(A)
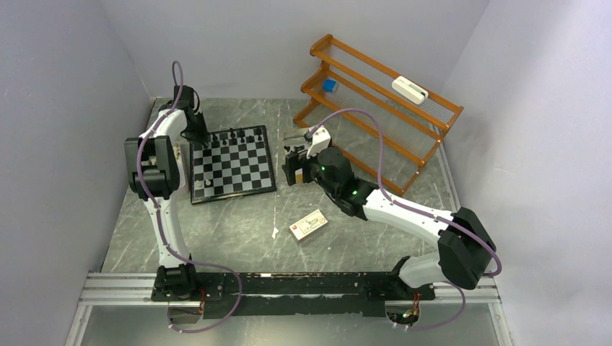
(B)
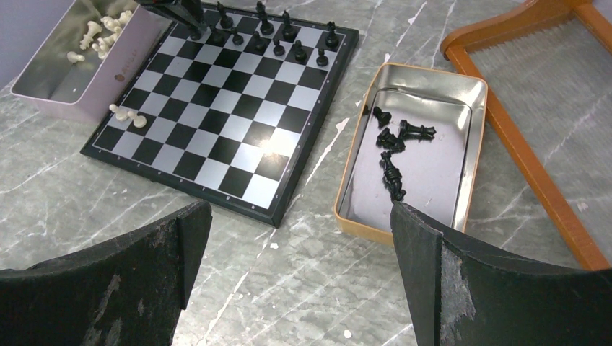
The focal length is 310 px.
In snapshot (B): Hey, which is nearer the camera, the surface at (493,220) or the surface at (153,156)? Looks like the surface at (493,220).
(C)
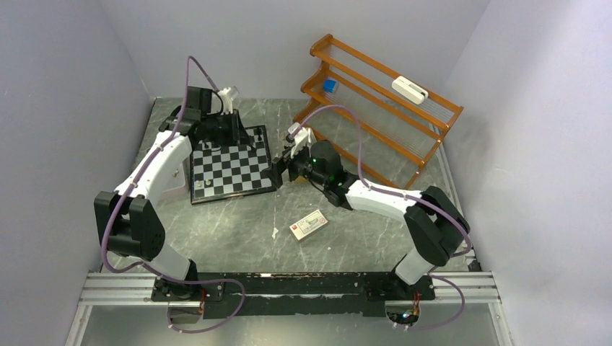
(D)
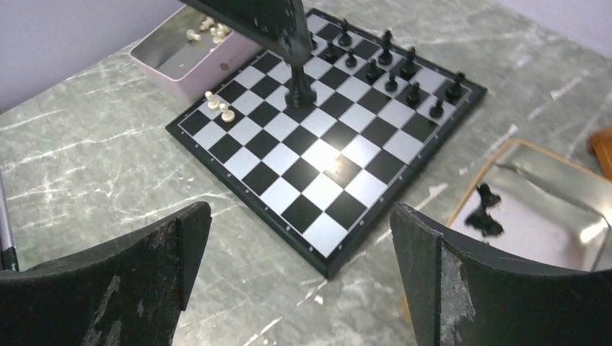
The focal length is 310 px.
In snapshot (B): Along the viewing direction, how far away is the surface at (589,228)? Looks like 30.3 centimeters.
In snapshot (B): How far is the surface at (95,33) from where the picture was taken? Maybe 49.3 centimeters.
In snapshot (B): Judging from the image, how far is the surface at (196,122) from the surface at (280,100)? roughly 10.9 centimeters
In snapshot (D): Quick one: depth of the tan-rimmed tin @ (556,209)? The tan-rimmed tin @ (556,209) sits about 29.9 centimeters away.
